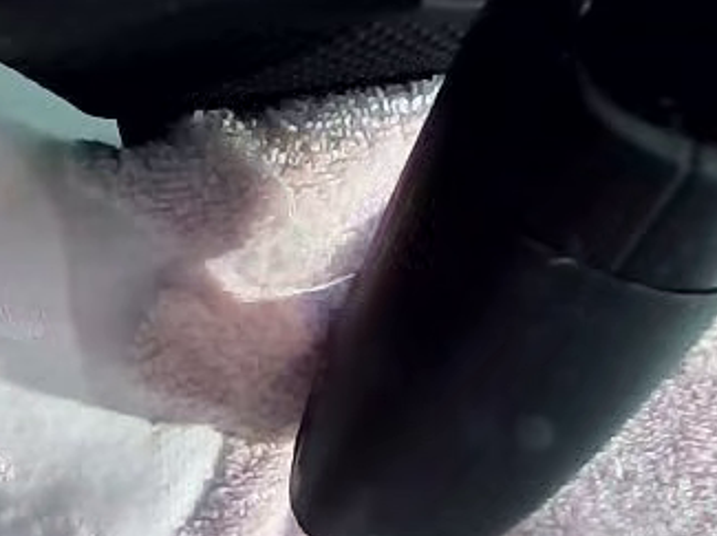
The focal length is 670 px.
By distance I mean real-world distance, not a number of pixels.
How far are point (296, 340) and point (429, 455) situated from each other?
31mm

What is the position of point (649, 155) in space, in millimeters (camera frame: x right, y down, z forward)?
(18, -7, 45)

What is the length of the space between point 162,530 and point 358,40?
80 mm

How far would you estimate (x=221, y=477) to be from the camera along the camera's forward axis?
0.10 meters

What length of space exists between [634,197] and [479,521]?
1.56 inches

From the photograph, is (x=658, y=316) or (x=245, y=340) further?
(x=245, y=340)

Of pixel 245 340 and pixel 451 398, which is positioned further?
pixel 245 340

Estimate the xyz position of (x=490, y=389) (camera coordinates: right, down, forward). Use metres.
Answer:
(0.011, 0.011, 0.057)

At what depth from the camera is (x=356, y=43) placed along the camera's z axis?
6.9 centimetres

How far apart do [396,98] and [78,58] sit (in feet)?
0.11

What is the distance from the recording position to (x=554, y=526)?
0.360 feet

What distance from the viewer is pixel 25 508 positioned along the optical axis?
103mm

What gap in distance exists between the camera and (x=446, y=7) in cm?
6.2

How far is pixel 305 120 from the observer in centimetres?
7.9

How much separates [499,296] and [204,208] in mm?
45

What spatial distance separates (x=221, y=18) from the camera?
0.201 ft

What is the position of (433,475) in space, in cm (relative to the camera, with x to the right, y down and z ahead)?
(0.7, 2.1, 6.5)

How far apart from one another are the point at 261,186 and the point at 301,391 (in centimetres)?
2.7

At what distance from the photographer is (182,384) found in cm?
9.2

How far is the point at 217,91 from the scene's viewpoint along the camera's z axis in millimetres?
75

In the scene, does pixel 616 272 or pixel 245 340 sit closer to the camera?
pixel 616 272
